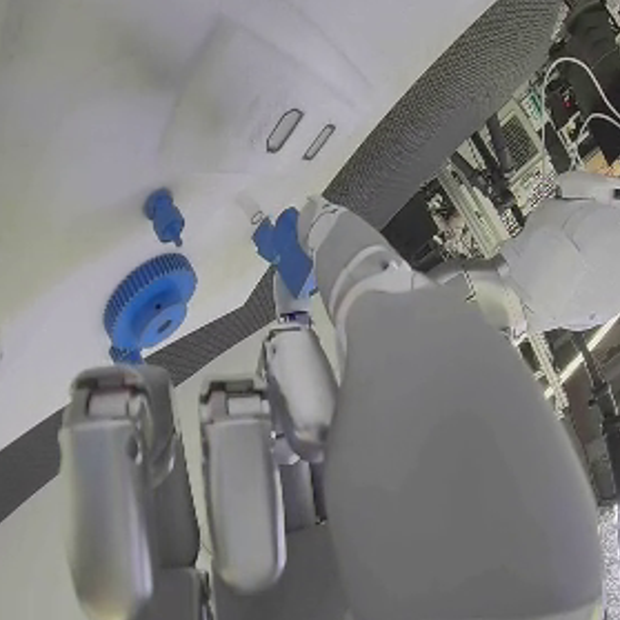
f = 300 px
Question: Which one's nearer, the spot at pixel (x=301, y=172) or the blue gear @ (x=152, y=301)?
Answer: The blue gear @ (x=152, y=301), I think.

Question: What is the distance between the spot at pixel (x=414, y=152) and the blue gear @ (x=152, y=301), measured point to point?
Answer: Roughly 0.335 metres.

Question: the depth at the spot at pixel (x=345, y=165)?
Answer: Depth: 0.264 metres.

